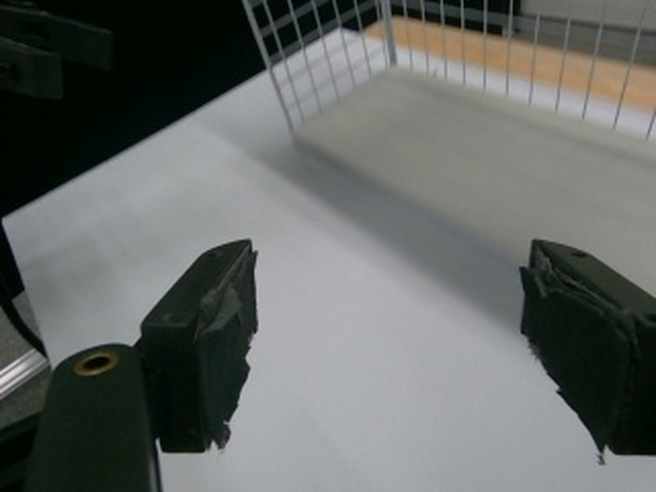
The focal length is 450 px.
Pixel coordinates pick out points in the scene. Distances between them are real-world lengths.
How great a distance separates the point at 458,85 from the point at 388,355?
29.7 centimetres

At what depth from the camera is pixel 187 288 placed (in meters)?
0.082

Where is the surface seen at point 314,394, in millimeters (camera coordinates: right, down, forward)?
(-8, 93, 279)

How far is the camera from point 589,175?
0.320 m

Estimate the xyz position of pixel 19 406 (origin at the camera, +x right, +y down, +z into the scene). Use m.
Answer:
(-0.849, 0.444, 1.268)

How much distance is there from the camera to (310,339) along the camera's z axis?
0.306m

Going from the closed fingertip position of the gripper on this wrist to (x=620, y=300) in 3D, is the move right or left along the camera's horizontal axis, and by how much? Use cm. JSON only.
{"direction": "right", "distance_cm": 3.3}

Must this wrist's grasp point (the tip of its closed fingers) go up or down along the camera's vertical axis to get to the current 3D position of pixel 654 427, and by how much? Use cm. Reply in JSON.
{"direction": "down", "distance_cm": 2.2}

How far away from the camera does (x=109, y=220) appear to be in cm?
45.8

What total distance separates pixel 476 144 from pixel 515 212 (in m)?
0.086

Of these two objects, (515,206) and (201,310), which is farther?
(515,206)

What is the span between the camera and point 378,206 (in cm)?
37.6

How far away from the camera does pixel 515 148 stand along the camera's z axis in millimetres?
359

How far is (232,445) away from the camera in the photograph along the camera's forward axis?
27.1 centimetres

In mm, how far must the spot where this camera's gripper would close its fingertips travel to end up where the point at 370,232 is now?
248

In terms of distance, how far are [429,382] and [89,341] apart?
26.4 cm

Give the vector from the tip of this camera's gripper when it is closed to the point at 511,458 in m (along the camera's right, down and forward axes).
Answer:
(0.081, 0.104, 0.114)

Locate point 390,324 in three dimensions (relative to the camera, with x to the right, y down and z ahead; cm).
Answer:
(4.2, 5.3, 29.8)

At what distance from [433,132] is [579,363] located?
0.349 meters

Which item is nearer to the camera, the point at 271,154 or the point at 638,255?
the point at 638,255

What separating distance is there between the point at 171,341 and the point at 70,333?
353mm

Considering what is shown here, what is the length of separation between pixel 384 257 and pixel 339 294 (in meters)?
0.045

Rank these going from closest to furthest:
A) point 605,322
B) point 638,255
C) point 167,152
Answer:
point 605,322 < point 638,255 < point 167,152

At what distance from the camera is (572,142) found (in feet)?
1.137

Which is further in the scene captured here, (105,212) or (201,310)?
(105,212)

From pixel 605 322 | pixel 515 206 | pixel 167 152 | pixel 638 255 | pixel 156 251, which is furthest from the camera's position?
pixel 167 152

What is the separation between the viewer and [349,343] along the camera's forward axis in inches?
11.69
